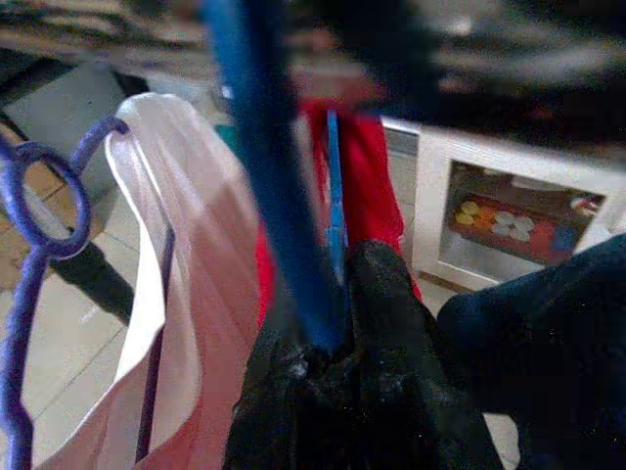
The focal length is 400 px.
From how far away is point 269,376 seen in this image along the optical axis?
60mm

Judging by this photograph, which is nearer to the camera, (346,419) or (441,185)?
(346,419)

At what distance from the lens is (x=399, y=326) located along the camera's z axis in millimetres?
63

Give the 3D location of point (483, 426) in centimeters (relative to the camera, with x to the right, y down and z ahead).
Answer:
(2.3, 2.7, 5.4)

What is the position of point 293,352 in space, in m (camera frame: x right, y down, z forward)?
(-0.003, 0.019, 0.061)

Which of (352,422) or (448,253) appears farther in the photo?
(448,253)

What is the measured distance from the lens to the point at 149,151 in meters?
0.27

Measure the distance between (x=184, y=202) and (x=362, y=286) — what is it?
23.3 centimetres

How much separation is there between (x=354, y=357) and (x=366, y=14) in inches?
1.90

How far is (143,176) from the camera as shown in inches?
10.02

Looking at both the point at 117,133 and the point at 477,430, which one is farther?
the point at 117,133

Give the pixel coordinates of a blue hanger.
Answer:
(265, 176)

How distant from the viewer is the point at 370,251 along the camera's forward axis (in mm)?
80

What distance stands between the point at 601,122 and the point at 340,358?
4.6 centimetres

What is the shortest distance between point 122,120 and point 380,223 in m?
0.21

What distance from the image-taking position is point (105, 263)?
32.2 centimetres

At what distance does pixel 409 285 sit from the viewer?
7.5 cm

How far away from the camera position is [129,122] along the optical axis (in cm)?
26.3
